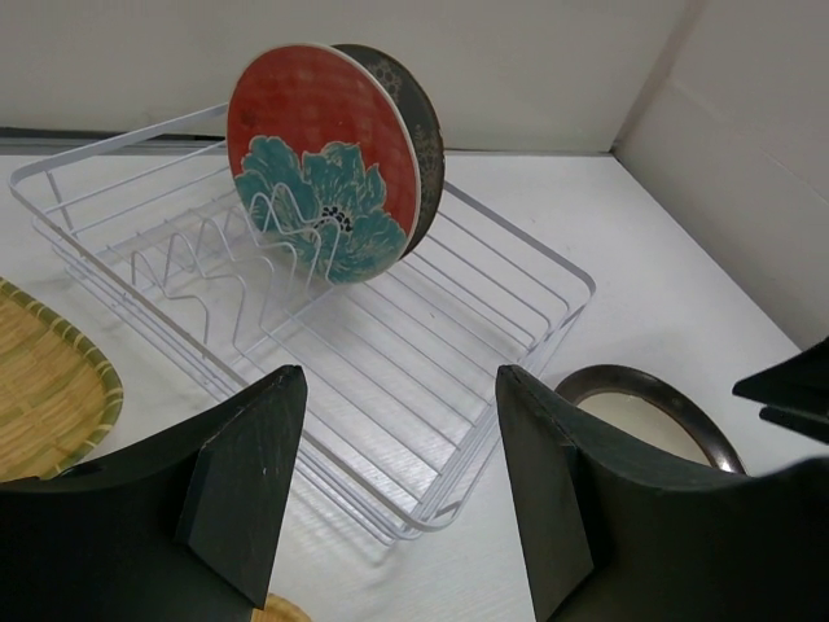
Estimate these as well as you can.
**Question:** From the camera's view, compared with the ribbed yellow plate at [44, 389], is the teal flower right or left?
(A) left
(B) right
**Answer:** B

**Question:** Taking the ribbed yellow plate at [44, 389] as the starting point, is the dark plate at [419, 128] up or down in the frame?
(A) down
(B) up
**Answer:** B

**Question:** Horizontally, relative to the dark plate at [419, 128], is the ribbed yellow plate at [44, 389] left or right in the picture?
(A) left
(B) right
**Answer:** A

**Question:** What vertical direction in the picture is the ribbed yellow plate at [44, 389] from the teal flower, up or down?
(A) down
(B) up
**Answer:** A

**Question:** If we drive the gripper forward 20 centimeters, do the fingertips go past the point where they'd be even with the teal flower?
(A) Yes
(B) No
**Answer:** B

